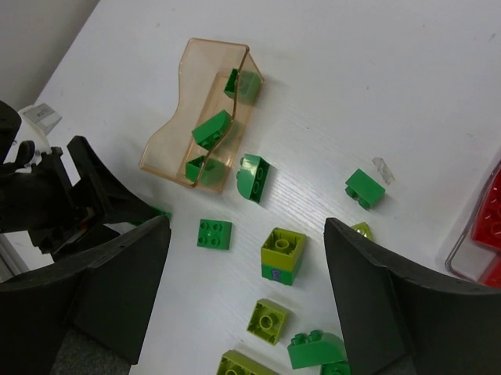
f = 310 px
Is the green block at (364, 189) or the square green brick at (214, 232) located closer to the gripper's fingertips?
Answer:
the green block
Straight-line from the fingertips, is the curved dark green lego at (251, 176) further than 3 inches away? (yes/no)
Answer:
yes
